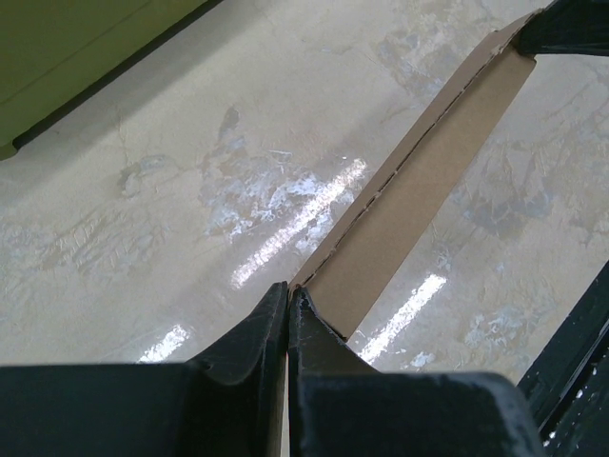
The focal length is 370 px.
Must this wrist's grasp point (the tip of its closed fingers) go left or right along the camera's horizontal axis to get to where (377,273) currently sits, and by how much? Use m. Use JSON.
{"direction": "right", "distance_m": 0.036}

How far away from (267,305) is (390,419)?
8.9 cm

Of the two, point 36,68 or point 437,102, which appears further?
point 36,68

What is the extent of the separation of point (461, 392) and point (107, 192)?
0.33 m

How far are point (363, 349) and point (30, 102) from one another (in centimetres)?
30.7

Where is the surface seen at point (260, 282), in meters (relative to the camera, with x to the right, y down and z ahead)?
(-0.040, 0.041, 0.297)

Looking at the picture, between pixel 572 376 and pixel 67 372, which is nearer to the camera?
pixel 67 372

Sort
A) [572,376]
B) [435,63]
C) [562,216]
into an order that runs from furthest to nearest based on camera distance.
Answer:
[435,63] → [562,216] → [572,376]

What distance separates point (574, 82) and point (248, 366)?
44.9 cm

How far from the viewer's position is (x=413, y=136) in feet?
0.58

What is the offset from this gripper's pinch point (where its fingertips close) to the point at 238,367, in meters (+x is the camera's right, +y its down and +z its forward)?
(-0.006, 0.002, -0.077)

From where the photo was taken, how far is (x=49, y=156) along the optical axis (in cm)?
30.1

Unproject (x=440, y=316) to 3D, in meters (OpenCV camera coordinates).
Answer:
(0.107, 0.070, 0.307)

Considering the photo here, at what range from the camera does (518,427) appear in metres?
0.03

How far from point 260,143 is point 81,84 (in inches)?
5.73

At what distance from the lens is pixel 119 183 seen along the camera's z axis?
302mm

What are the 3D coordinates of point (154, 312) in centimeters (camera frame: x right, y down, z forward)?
(-12.0, 6.2, 28.4)

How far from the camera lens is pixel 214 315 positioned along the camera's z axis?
288 mm

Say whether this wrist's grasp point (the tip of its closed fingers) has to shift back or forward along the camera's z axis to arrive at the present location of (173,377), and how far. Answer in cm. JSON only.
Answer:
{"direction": "back", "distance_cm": 11.5}

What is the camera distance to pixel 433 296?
0.31 m

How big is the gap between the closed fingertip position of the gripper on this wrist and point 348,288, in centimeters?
2.4

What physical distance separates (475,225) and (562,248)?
0.278 ft

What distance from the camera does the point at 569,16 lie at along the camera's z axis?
18.5 centimetres

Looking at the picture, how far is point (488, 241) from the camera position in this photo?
326 mm

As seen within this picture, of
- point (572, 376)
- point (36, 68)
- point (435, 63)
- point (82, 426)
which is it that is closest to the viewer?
point (82, 426)

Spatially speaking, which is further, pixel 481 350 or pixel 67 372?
pixel 481 350

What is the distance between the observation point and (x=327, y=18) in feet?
1.18
